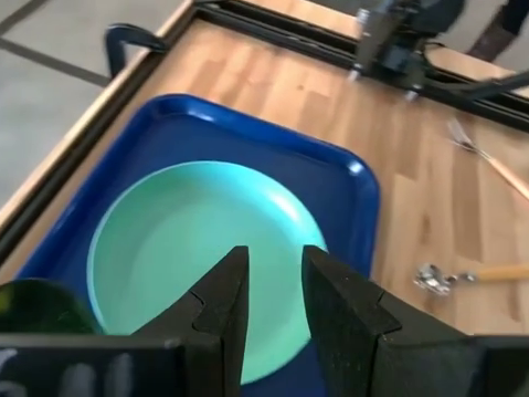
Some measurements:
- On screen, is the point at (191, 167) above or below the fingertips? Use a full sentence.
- In the picture, the point at (191, 167) is above the fingertips.
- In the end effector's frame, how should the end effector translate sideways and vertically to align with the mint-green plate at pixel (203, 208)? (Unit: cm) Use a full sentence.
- The in-plane displacement from the gripper axis to the mint-green plate at pixel (203, 208) amounts to 6.5 cm to the left and 10.5 cm down.
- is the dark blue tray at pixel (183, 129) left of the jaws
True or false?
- True.
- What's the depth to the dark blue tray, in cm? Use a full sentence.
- From the lens, the dark blue tray is about 52.1 cm away.
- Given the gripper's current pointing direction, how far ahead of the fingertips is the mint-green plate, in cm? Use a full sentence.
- The forward offset of the mint-green plate from the gripper's fingertips along the approach axis is 31.9 cm.
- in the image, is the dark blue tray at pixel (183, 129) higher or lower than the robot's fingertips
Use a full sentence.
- The dark blue tray at pixel (183, 129) is higher in the image.
